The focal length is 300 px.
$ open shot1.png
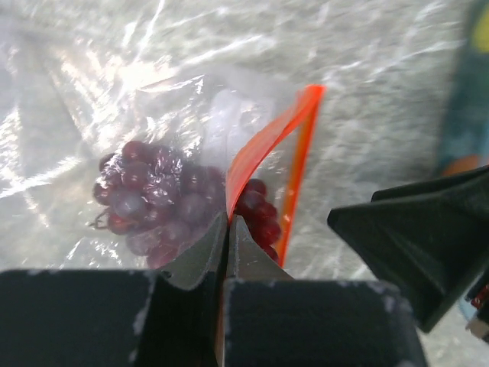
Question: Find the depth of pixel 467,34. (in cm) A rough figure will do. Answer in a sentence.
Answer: Pixel 467,34 sits 27 cm from the camera.

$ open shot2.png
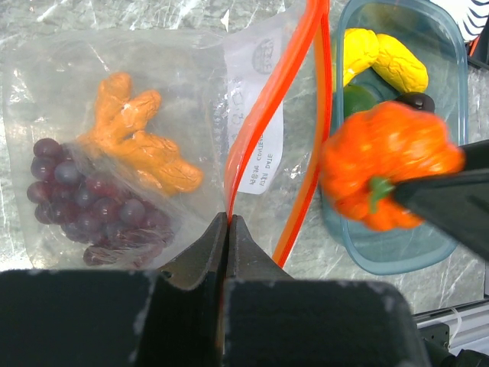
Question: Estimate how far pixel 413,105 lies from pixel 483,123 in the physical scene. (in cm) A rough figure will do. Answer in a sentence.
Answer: Pixel 413,105 lies at a distance from pixel 483,123 of about 28 cm.

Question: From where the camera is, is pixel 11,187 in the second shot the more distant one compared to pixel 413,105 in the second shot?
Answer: no

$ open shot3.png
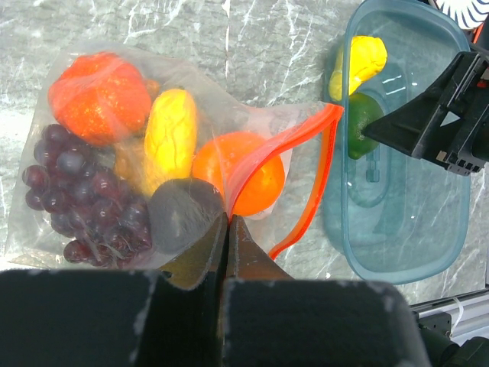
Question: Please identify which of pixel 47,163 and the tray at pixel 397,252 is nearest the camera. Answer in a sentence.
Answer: Between pixel 47,163 and the tray at pixel 397,252, the one more in the foreground is pixel 47,163.

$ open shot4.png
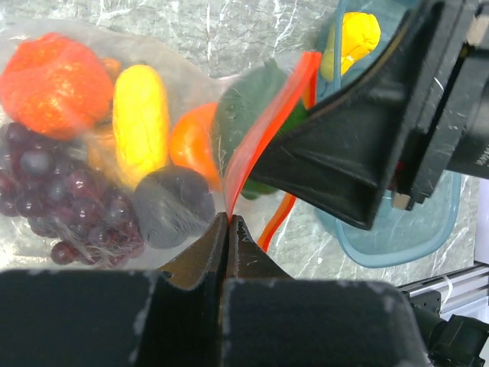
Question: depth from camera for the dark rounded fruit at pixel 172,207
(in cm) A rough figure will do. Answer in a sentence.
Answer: The dark rounded fruit at pixel 172,207 sits 26 cm from the camera.

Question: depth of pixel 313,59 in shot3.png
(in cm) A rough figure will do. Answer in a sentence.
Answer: Pixel 313,59 in shot3.png is at a depth of 41 cm.

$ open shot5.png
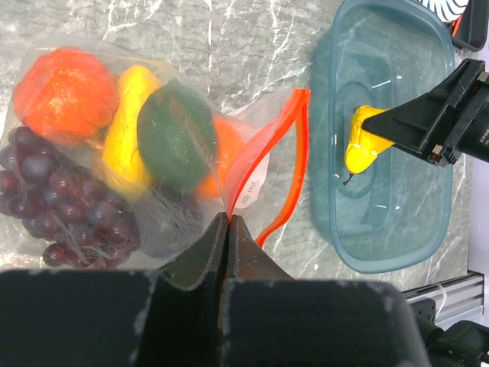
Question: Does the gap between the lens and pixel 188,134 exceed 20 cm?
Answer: yes

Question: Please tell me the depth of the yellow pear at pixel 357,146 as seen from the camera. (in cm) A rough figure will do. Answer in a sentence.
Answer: The distance from the camera to the yellow pear at pixel 357,146 is 39 cm.

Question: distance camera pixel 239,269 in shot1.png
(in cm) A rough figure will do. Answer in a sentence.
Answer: Relative to the camera, pixel 239,269 in shot1.png sits at a depth of 8 cm.

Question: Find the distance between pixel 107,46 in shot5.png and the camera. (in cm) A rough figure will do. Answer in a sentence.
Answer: The distance between the camera and pixel 107,46 in shot5.png comes out to 31 cm.

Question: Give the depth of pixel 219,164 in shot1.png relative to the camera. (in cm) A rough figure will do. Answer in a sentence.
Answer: Pixel 219,164 in shot1.png appears at a camera distance of 26 cm.

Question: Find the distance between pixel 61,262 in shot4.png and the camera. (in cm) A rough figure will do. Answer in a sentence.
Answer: The distance between the camera and pixel 61,262 in shot4.png comes out to 28 cm.

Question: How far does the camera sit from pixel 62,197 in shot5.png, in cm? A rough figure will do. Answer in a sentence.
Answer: The image puts pixel 62,197 in shot5.png at a depth of 23 cm.

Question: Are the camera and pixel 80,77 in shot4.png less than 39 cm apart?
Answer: yes

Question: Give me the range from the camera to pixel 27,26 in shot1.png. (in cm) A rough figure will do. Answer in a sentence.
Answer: In camera coordinates, pixel 27,26 in shot1.png has a depth of 21 cm.

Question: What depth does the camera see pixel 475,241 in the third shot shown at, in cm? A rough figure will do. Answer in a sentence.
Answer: The camera sees pixel 475,241 in the third shot shown at a depth of 60 cm.

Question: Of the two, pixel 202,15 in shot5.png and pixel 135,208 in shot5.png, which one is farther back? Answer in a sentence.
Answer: As for pixel 202,15 in shot5.png and pixel 135,208 in shot5.png, the farther away is pixel 202,15 in shot5.png.

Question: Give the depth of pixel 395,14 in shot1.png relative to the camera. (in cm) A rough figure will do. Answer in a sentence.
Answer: The distance between the lens and pixel 395,14 in shot1.png is 26 cm.

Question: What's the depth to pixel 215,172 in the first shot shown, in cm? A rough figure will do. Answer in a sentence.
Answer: The estimated depth of pixel 215,172 in the first shot shown from the camera is 25 cm.

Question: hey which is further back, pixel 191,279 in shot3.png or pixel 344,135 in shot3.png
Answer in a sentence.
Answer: Of pixel 191,279 in shot3.png and pixel 344,135 in shot3.png, the more distant from the viewpoint is pixel 344,135 in shot3.png.

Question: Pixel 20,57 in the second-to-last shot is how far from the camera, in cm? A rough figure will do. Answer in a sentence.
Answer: The camera is separated from pixel 20,57 in the second-to-last shot by 23 cm.

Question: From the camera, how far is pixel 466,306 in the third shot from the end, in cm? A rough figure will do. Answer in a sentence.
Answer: The estimated depth of pixel 466,306 in the third shot from the end from the camera is 59 cm.

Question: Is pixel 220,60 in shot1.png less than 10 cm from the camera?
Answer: no

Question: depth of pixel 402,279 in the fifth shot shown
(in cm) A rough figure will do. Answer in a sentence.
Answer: From the lens, pixel 402,279 in the fifth shot shown is about 54 cm away.

